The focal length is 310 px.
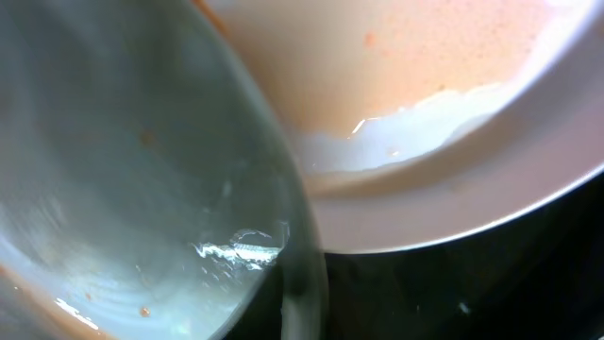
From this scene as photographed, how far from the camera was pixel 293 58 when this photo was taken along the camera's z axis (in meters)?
0.10

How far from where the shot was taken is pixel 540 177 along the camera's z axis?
0.09 metres

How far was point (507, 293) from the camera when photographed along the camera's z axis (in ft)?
0.35

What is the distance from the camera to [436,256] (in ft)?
0.35

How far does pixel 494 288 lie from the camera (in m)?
0.11

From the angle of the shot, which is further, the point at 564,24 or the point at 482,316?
the point at 482,316

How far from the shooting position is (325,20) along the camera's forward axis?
0.316 feet

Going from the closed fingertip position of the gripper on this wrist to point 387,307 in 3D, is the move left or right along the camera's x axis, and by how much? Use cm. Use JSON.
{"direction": "right", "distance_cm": 3.4}

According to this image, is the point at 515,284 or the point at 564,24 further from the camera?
the point at 515,284

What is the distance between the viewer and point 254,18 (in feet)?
0.33

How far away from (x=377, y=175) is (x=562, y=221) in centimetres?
5.9

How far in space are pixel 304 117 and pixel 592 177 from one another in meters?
0.09

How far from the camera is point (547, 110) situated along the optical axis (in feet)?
0.29

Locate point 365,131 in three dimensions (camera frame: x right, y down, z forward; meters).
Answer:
(0.022, -0.012, 0.102)

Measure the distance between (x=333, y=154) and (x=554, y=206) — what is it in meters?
0.07

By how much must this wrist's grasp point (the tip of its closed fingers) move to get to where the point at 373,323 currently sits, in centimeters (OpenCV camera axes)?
(2.9, 2.5, 2.4)

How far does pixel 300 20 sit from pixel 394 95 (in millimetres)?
38

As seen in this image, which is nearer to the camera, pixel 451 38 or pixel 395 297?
pixel 451 38

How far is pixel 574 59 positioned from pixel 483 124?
0.03 metres

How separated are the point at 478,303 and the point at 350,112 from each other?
8.2cm

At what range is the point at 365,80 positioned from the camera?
98 millimetres

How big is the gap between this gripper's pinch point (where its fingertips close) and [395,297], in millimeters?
44

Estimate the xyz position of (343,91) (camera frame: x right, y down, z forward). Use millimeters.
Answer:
(14, -26, 100)

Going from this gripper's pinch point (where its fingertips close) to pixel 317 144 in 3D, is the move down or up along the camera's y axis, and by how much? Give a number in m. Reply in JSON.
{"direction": "up", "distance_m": 0.043}

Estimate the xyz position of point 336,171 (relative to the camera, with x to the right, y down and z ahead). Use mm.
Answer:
(13, 1, 107)
